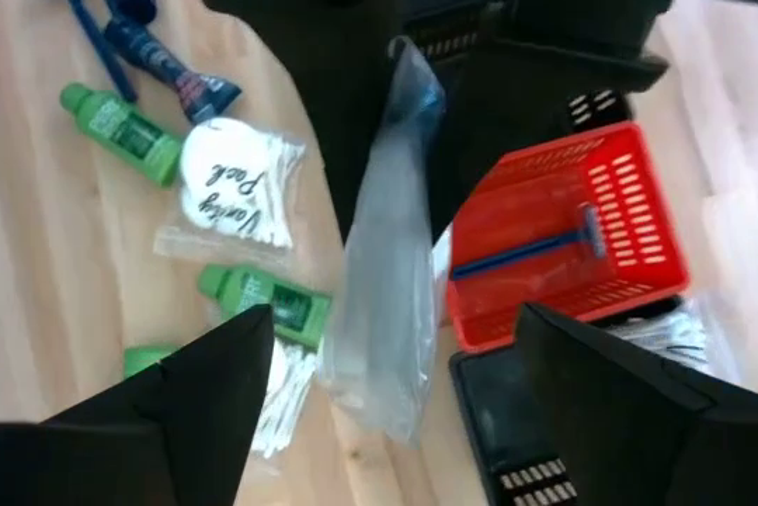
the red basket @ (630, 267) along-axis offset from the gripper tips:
20 centimeters
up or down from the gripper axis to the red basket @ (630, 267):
down
